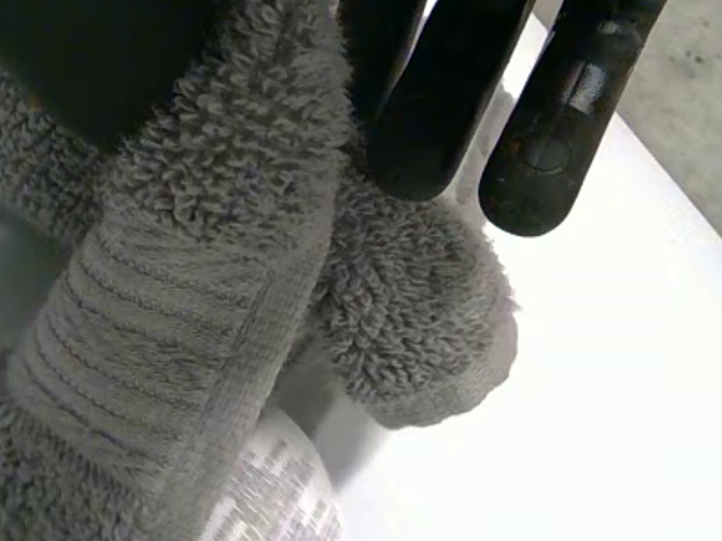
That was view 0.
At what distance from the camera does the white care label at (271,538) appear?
In camera coordinates, the white care label at (271,538) has a depth of 15.4 centimetres.
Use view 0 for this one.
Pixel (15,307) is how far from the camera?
Pixel (15,307) appears at a camera distance of 14.7 centimetres.
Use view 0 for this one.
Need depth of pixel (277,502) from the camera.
Pixel (277,502) is at a depth of 16.0 centimetres.
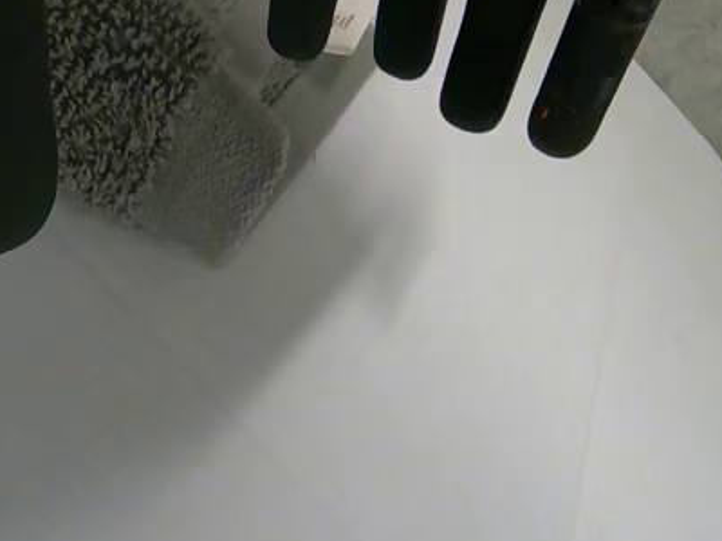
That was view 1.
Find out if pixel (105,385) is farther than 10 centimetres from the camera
Yep
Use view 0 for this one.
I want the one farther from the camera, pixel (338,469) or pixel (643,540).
Between pixel (338,469) and pixel (643,540), the object deeper in the scene is pixel (643,540).
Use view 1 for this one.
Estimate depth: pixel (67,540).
From where the picture was taken, pixel (67,540) is about 12.2 centimetres away.
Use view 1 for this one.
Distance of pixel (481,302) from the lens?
Along the camera's viewing axis, pixel (481,302) is 23.8 centimetres out.
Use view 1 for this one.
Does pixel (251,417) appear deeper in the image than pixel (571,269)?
Nope
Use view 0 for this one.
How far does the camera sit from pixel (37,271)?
By my estimate, pixel (37,271) is 15.3 centimetres from the camera.
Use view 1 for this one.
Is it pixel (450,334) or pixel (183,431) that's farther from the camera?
Of pixel (450,334) and pixel (183,431), the more distant from the viewpoint is pixel (450,334).
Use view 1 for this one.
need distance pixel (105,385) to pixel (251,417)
From pixel (105,385) to pixel (251,417) it is 3.4 centimetres.
